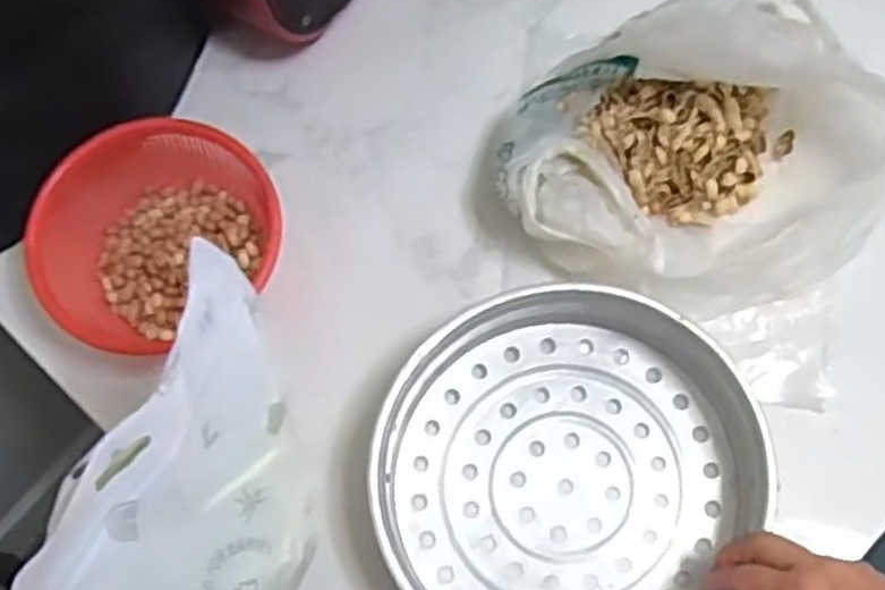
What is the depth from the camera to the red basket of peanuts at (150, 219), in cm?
65.7
